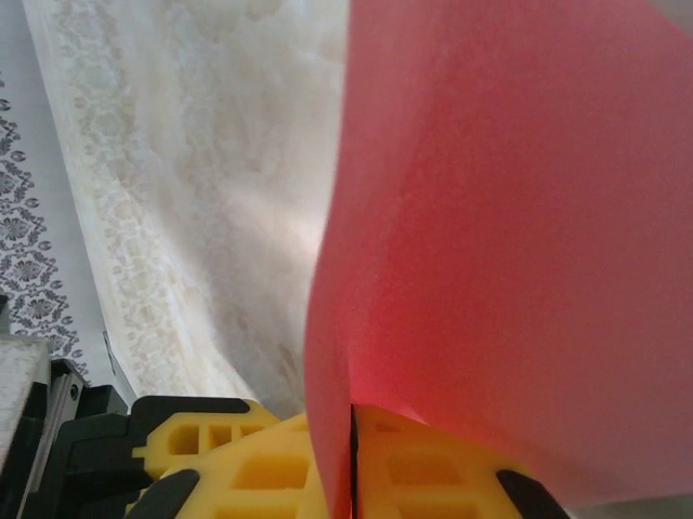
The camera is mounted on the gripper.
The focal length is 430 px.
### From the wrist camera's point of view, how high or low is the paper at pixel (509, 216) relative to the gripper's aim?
Nudge it 4.8cm up.

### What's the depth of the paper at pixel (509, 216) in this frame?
About 7.2cm from the camera.

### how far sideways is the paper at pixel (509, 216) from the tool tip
For the paper at pixel (509, 216): 2.7cm to the right.

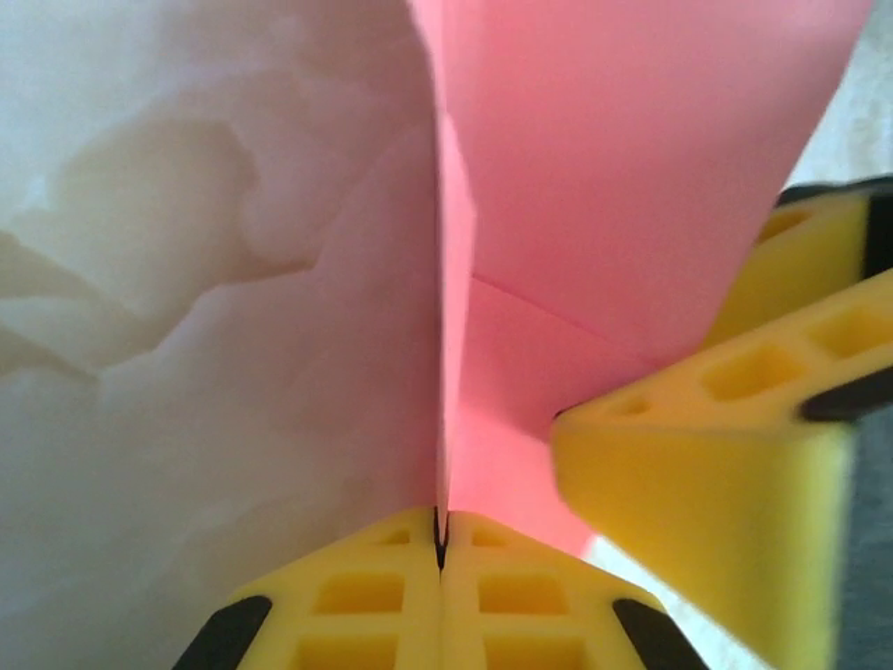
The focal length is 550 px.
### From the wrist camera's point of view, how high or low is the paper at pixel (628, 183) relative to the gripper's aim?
Nudge it 5.4cm up.

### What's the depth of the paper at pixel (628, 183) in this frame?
About 9.8cm from the camera.

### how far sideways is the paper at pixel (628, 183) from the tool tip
For the paper at pixel (628, 183): 3.3cm to the right.

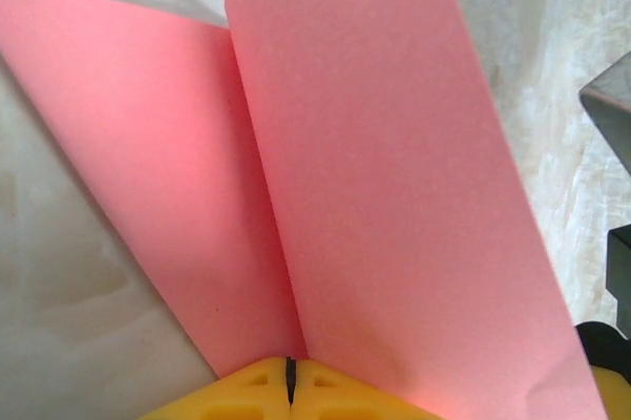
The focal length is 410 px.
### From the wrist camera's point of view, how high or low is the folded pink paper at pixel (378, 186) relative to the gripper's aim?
Nudge it 4.9cm up.

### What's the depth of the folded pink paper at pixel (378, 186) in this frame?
About 6.8cm from the camera.

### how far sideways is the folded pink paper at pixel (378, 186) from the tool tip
For the folded pink paper at pixel (378, 186): 1.4cm to the right.

